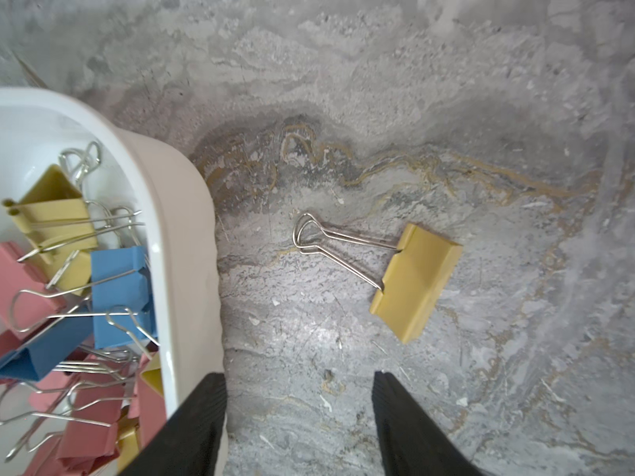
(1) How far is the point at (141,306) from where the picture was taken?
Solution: Approximately 14.7 cm.
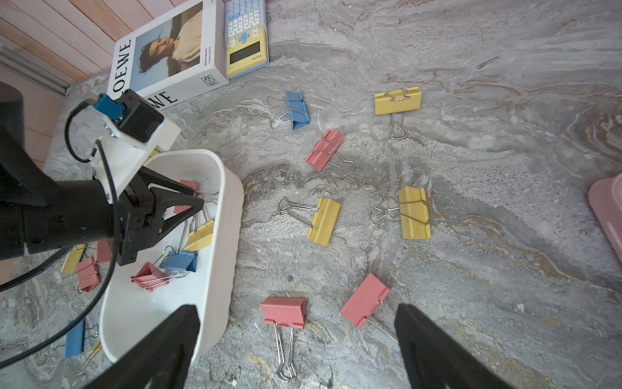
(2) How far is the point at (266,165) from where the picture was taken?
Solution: Approximately 32.3 cm.
